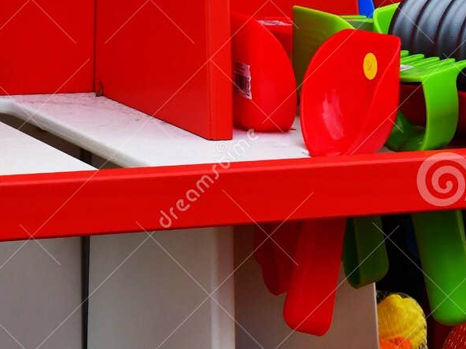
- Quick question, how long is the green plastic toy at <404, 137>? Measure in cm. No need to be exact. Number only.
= 24
